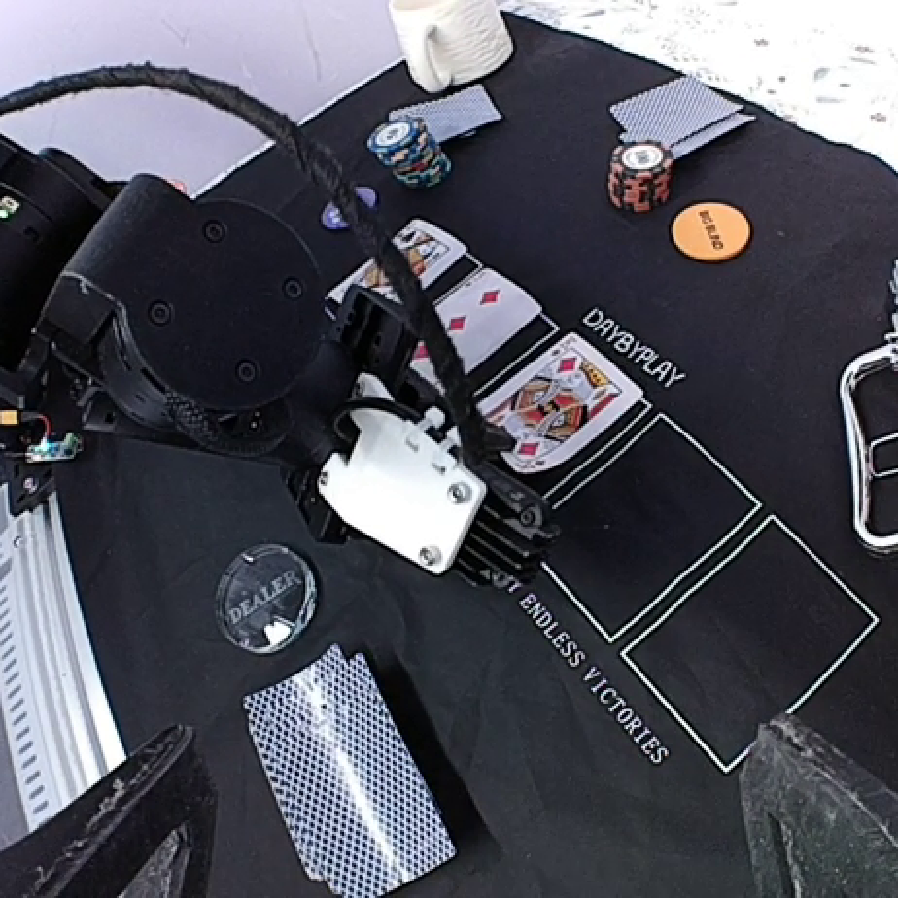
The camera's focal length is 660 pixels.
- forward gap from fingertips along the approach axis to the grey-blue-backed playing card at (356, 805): 3.8 in
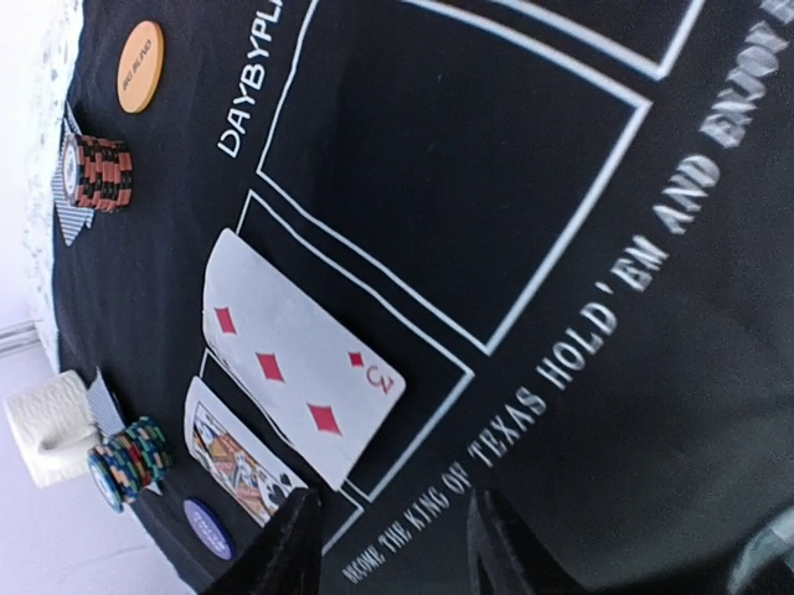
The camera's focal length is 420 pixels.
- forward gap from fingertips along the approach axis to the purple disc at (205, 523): 2.9 in
